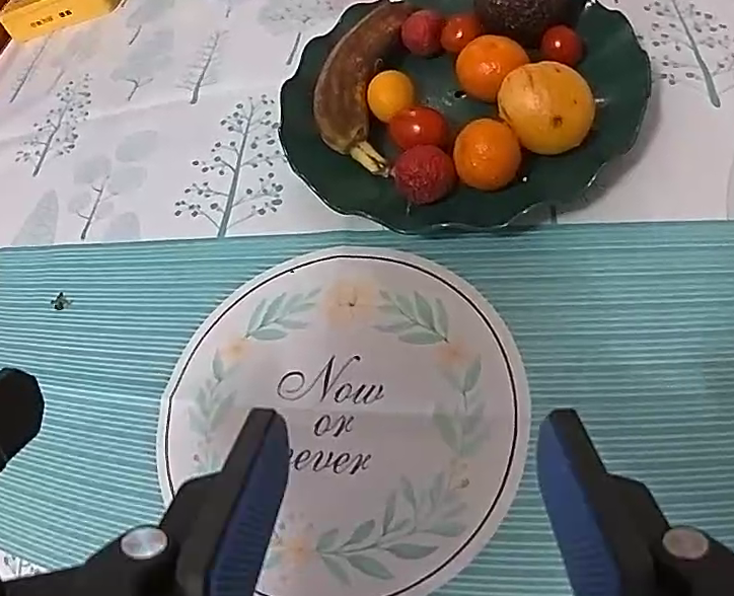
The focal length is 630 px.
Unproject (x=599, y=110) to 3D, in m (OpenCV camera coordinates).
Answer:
(0.141, -0.113, 0.346)

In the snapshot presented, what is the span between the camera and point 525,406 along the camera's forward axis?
0.290m

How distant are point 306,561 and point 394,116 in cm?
25.6

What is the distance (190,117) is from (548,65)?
286mm

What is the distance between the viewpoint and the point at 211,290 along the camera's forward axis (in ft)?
1.235

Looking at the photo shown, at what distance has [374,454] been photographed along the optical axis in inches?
11.82

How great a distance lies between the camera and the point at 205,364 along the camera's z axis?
13.89 inches

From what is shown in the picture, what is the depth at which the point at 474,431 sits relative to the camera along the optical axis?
0.292 m

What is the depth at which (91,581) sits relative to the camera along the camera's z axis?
0.231ft

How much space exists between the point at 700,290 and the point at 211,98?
0.383 meters

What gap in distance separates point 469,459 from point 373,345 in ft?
0.266

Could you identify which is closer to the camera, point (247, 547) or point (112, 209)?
point (247, 547)

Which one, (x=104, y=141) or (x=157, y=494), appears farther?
(x=104, y=141)

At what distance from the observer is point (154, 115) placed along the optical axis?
19.04 inches

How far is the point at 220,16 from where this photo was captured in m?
0.532

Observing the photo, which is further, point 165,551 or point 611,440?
point 611,440

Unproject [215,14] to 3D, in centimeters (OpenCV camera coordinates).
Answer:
(-15.0, -26.9, 53.9)

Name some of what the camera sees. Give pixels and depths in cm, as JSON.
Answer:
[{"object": "dark green wavy plate", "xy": [624, 92], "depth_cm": 33.8}, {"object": "brown banana", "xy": [344, 76], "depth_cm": 38.2}, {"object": "yellow fruit", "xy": [546, 105], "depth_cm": 31.1}]
